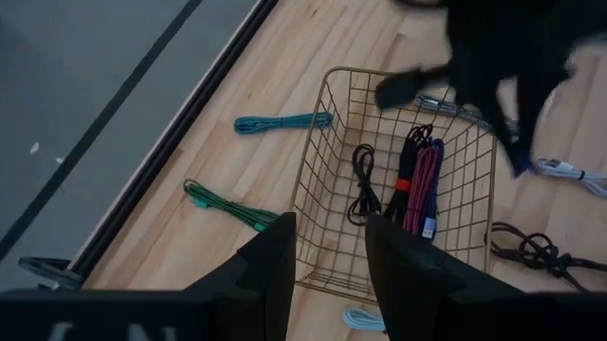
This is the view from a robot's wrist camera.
The spot at column 334, row 260 has a depth from the camera of 47.0 centimeters.
The spot at column 514, row 142 and the spot at column 464, row 253 sit about 25.7 centimeters from each other.
The estimated depth of the spot at column 605, row 280 from the camera is 42.0 centimeters.
In this image, the depth of the spot at column 464, row 253 is roughly 45.1 centimeters.
From the lens, the spot at column 413, row 93 is about 25.4 centimeters away.
The vector from the spot at column 413, row 93 to the spot at column 605, row 280 has a length of 41.0 centimeters.
The z-distance from the camera to the spot at column 93, row 216 is 145.6 centimeters.
